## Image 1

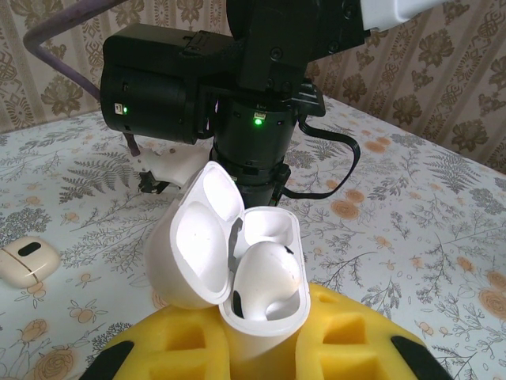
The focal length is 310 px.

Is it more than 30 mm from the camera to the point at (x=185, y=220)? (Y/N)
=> Y
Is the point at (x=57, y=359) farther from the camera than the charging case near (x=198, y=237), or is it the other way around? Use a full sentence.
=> In this photo, of the point at (x=57, y=359) and the charging case near (x=198, y=237), the more distant one is the point at (x=57, y=359).
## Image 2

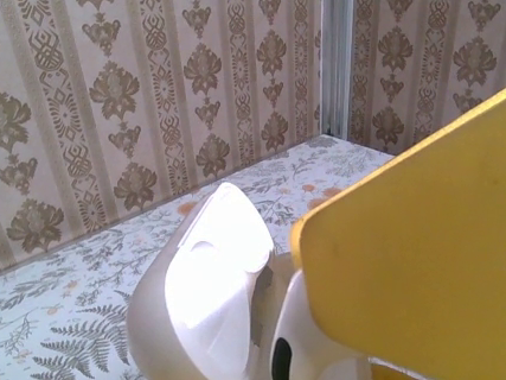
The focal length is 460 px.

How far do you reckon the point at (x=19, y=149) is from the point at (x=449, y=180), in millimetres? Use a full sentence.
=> The 3D distance between the point at (x=19, y=149) and the point at (x=449, y=180) comes to 597 mm.
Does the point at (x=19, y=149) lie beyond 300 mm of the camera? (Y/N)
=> Y
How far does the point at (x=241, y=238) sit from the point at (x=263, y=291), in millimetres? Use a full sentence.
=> The straight-line distance between the point at (x=263, y=291) and the point at (x=241, y=238) is 13 mm.
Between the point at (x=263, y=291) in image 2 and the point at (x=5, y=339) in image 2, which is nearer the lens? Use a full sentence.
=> Looking at the point at (x=5, y=339) in image 2 and the point at (x=263, y=291) in image 2, what sits nearer the lens is the point at (x=263, y=291) in image 2.
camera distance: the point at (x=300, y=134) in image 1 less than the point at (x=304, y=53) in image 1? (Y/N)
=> N
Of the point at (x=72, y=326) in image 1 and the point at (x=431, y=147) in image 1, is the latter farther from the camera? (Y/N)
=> Y
